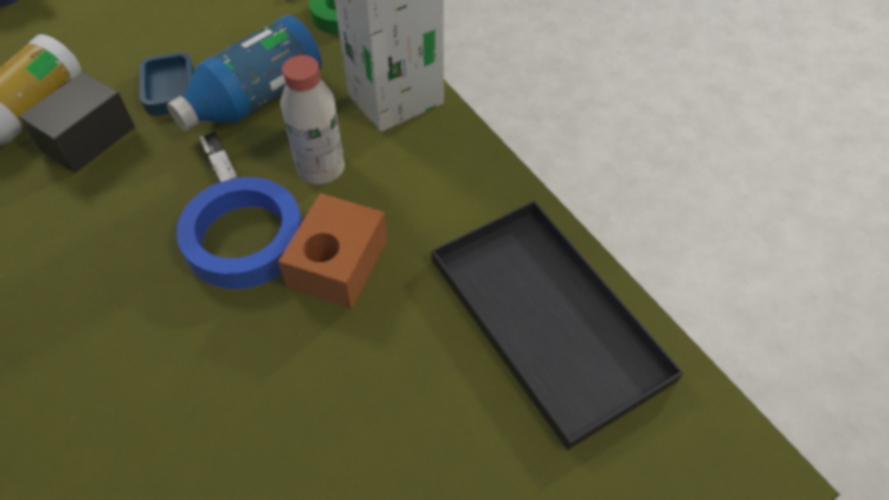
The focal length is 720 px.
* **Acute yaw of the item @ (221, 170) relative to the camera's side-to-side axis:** 62°
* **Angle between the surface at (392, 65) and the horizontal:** 90°
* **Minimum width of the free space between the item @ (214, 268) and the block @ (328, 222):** 0.7 cm
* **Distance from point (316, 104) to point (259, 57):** 12.8 cm
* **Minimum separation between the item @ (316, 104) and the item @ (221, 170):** 5.5 cm
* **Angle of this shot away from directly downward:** 35°
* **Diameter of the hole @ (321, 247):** 3.0 cm
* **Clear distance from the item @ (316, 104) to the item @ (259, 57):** 6.4 cm
